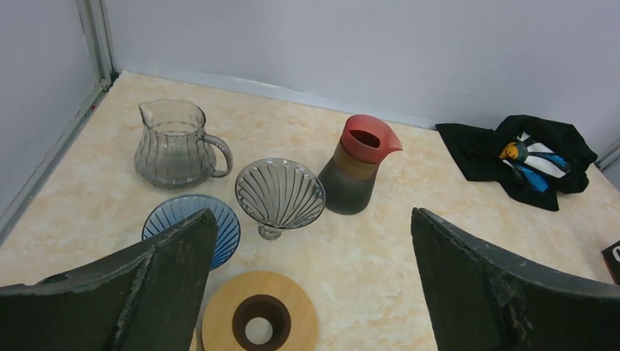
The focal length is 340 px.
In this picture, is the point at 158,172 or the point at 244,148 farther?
the point at 244,148

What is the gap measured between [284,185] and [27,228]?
29.8 cm

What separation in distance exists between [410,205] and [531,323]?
0.511 meters

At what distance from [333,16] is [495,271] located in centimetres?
60.4

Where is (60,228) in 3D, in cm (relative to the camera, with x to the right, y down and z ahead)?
(-29.0, 6.2, 38.8)

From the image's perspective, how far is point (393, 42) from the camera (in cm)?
63.8

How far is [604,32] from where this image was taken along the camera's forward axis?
642 mm

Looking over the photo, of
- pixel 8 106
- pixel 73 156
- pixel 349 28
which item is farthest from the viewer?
pixel 349 28

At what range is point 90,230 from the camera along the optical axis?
395 millimetres

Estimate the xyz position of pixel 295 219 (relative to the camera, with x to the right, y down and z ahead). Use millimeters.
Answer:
(-18, 56, 428)

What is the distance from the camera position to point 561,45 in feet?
2.153

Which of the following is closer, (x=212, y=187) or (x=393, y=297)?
(x=393, y=297)

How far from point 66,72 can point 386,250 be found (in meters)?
0.558

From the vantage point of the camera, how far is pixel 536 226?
60.4 centimetres

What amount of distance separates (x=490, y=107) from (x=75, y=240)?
810 mm

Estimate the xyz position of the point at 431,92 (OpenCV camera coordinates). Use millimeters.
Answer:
(264, -180, 718)

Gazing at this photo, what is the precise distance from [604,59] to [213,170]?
0.816m

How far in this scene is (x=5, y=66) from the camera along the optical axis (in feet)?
1.288

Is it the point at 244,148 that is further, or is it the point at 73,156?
the point at 244,148

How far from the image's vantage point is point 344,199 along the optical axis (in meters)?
0.491

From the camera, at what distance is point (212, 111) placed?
0.600 metres

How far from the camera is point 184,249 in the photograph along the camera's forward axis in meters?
0.112

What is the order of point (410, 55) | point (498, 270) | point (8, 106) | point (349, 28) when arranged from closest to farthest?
1. point (498, 270)
2. point (8, 106)
3. point (349, 28)
4. point (410, 55)
